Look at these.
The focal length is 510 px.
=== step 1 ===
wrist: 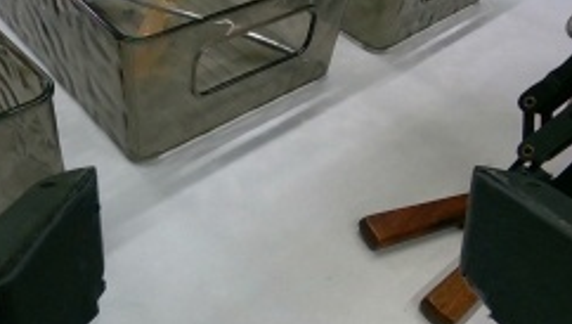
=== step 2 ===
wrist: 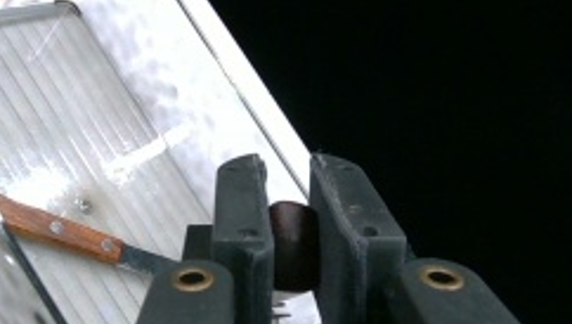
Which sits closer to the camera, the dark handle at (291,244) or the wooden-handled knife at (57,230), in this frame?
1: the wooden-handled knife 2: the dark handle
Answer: 2: the dark handle
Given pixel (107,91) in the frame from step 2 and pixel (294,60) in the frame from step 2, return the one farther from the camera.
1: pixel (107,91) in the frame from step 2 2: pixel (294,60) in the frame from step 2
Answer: 2: pixel (294,60) in the frame from step 2
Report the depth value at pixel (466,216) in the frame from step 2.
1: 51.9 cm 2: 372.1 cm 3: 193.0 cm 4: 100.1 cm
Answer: 4: 100.1 cm
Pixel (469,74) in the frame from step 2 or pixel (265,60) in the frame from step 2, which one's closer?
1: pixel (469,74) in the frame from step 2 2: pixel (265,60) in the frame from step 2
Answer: 1: pixel (469,74) in the frame from step 2
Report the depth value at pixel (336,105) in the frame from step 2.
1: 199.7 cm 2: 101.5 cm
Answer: 2: 101.5 cm
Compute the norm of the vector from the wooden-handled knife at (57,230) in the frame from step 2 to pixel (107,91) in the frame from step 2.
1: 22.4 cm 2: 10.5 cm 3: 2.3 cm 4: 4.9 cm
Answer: 2: 10.5 cm
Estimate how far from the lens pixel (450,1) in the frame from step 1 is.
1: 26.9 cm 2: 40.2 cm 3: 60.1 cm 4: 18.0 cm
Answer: 2: 40.2 cm
